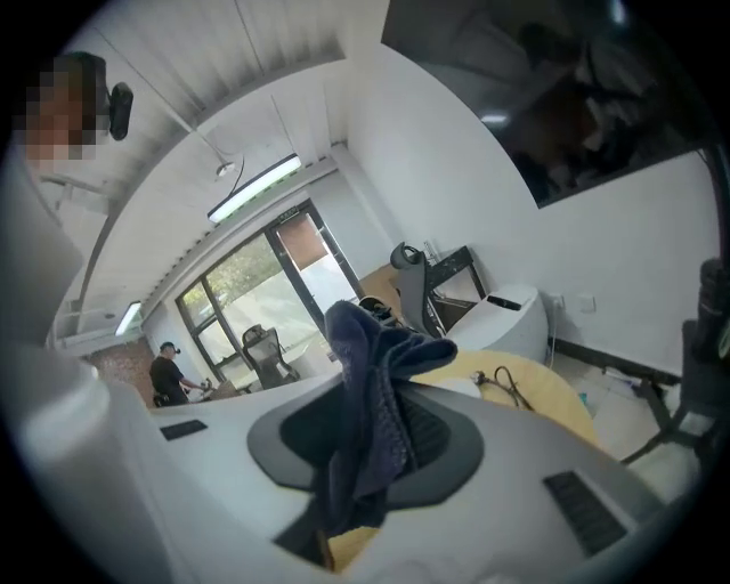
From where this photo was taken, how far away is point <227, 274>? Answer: It's roughly 2500 mm from the lens.
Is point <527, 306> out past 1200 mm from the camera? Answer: Nope.
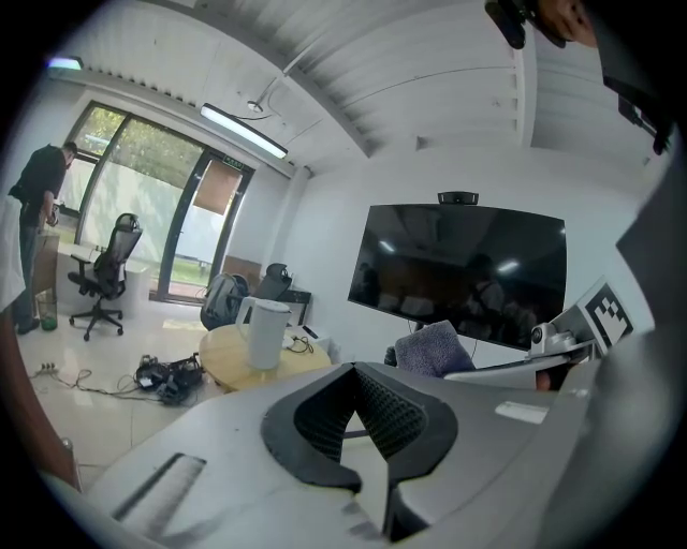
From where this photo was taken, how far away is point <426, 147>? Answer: It's roughly 1362 mm from the lens.
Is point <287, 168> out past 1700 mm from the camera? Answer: Yep.
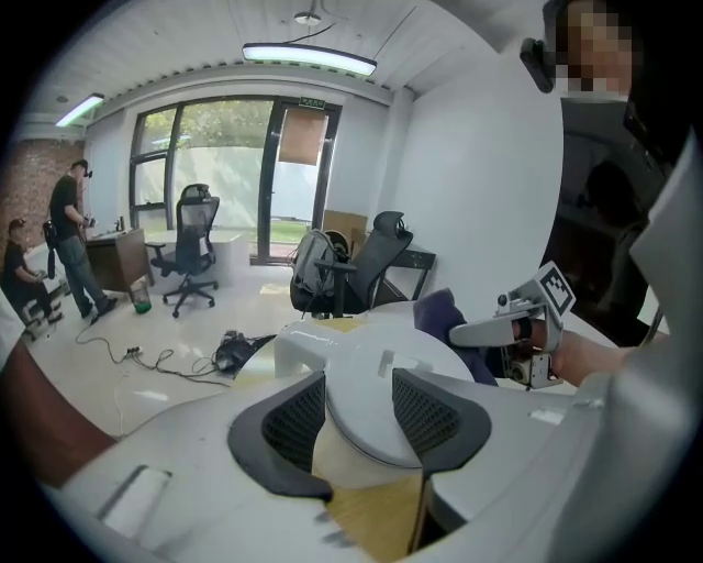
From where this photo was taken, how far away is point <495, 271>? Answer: It's roughly 845 mm from the lens.
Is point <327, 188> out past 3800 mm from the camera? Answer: Nope.
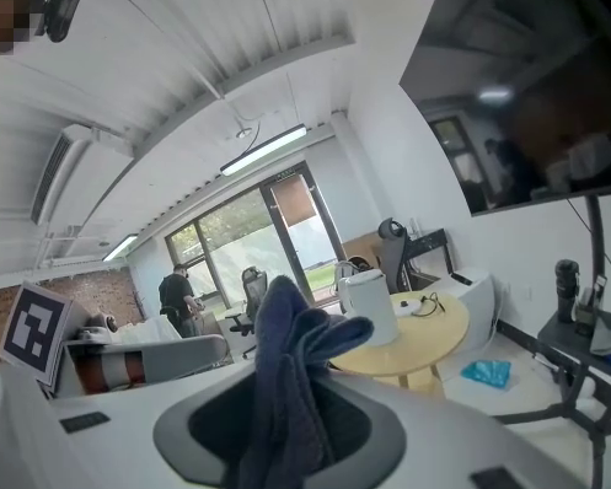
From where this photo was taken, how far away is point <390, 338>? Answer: It's roughly 563 mm from the lens.
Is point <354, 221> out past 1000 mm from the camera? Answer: Yep.
